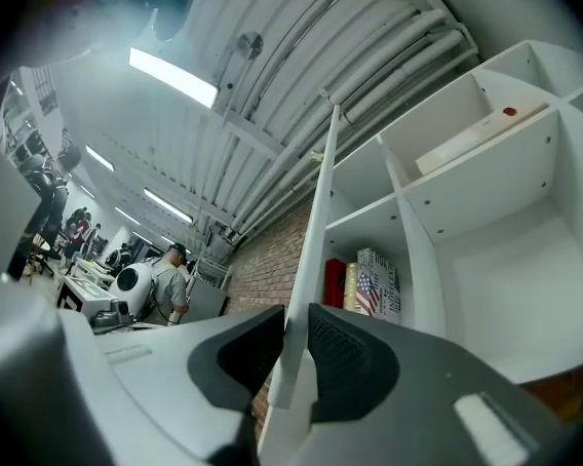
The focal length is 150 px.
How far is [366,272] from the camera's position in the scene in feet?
1.091

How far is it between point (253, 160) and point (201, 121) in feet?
2.639

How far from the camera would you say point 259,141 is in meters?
1.396

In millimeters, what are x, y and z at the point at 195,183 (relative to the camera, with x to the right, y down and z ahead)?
(-1711, -881, 2453)

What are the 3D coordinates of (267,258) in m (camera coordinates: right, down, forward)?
(-0.261, 0.271, 1.650)

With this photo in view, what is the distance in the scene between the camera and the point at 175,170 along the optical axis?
229.7cm

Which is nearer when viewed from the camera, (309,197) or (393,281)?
(393,281)

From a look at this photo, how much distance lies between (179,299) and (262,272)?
2.628 feet

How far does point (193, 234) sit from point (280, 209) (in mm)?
3718

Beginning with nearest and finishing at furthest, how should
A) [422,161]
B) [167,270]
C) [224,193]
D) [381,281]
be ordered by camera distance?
[422,161], [381,281], [167,270], [224,193]

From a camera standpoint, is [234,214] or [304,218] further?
[234,214]

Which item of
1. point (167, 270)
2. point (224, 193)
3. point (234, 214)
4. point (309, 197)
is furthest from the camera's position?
point (234, 214)

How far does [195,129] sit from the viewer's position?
157.8cm

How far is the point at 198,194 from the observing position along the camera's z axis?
2715 mm

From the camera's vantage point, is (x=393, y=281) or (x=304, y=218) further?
(x=304, y=218)

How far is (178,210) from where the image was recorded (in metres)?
2.650

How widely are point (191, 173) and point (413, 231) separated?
2972 mm

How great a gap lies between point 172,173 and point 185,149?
0.810 m

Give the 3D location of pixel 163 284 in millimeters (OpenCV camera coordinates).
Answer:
(-970, 392, 959)

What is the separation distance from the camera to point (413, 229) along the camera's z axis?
0.218m

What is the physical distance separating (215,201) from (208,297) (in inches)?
68.21

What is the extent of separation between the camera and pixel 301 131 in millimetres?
1061

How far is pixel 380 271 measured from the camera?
1.168 ft
